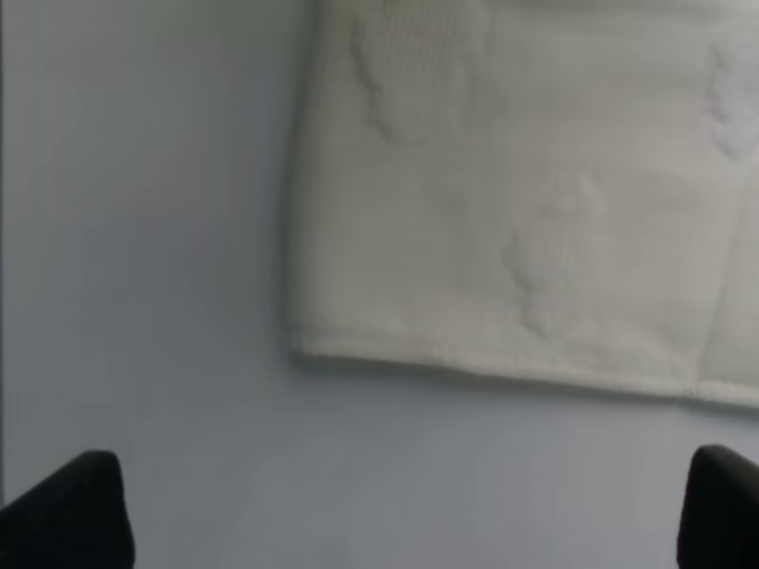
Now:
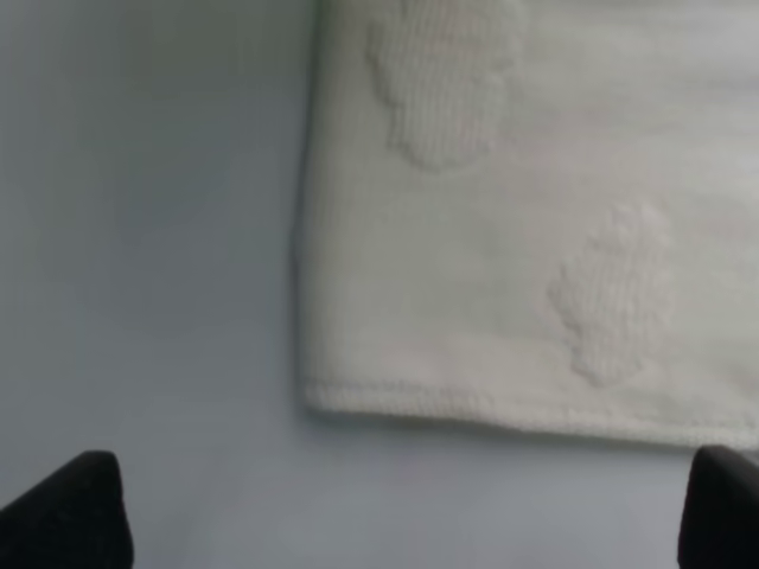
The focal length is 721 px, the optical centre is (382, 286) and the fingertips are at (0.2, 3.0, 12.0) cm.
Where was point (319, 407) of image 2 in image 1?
[302, 351]
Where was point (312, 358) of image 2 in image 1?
[297, 308]
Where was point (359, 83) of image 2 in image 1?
[344, 69]
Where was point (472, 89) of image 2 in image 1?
[440, 76]
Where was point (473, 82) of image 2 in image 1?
[441, 70]
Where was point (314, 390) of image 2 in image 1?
[298, 336]
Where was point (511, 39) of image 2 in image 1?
[473, 35]
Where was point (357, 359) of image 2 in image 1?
[336, 310]
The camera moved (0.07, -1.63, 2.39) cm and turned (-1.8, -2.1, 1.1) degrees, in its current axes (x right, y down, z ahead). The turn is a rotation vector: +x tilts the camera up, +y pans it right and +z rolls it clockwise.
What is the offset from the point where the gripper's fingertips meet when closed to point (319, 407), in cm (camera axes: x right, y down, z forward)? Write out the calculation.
Match in image 1: (302, 351)
Lens distortion: small
With the camera's turn undone = (302, 351) rotated by (1.8, 2.1, -1.1) degrees = (330, 329)
Disparity in y = 329 − 407 = -78 px
Pixels from centre = 329 − 286 = 43 px
Depth = (focal length × move down − pixels from centre × move ahead) / disparity = (721 × (-1.63) − 43 × 2.39) / (-78) = (-1175.23 − 102.77) / (-78) = -1278 / (-78) = 16.4 cm
Right of the camera = (x − centre x) × depth / focal length = (319 − 382) × 16.4 / 721 = -1.4 cm
Down from the camera = (y − centre y) × depth / focal length = (407 − 286) × 16.4 / 721 = 2.8 cm
Offset = (right, down, depth) − fingertips = (-1.4, 2.8, 16.4) − (0.2, 3.0, 12.0) = (-1.6, -0.2, 4.4) cm
Between the fingers? no
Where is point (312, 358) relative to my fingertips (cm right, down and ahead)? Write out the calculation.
Match in image 1: (297, 308)
Lens distortion: small
With the camera's turn undone = (297, 308) rotated by (1.8, 2.1, -1.1) degrees = (324, 287)
Disparity in y = 287 − 358 = -71 px
Pixels from centre = 287 − 286 = 1 px
Depth = (focal length × move down − pixels from centre × move ahead) / disparity = (721 × (-1.63) − 1 × 2.39) / (-71) = (-1175.23 − 2.39) / (-71) = -1177.62 / (-71) = 16.6 cm
Right of the camera = (x − centre x) × depth / focal length = (312 − 382) × 16.6 / 721 = -1.6 cm
Down from the camera = (y − centre y) × depth / focal length = (358 − 286) × 16.6 / 721 = 1.7 cm
Offset = (right, down, depth) − fingertips = (-1.6, 1.7, 16.6) − (0.2, 3.0, 12.0) = (-1.8, -1.3, 4.6) cm
Between the fingers? no
